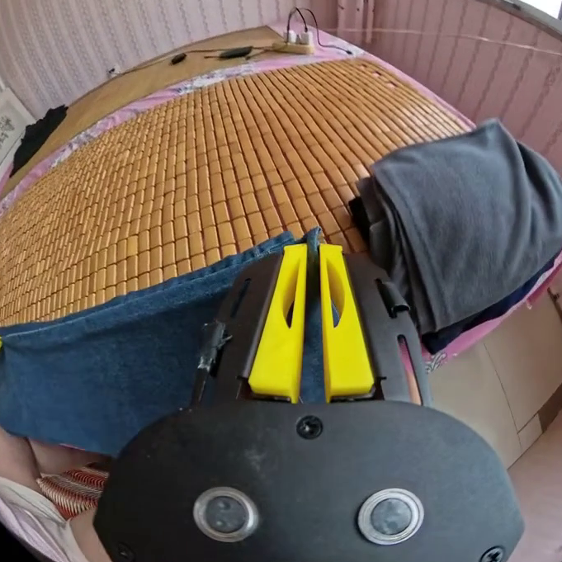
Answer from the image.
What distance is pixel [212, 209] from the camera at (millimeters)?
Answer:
358 mm
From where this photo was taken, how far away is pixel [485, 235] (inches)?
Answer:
7.0 in
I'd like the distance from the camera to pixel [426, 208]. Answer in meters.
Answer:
0.206 m
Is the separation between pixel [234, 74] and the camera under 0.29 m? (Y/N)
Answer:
N
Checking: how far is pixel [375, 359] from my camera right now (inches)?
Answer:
2.6 in
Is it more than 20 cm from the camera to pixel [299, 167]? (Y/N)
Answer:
Y
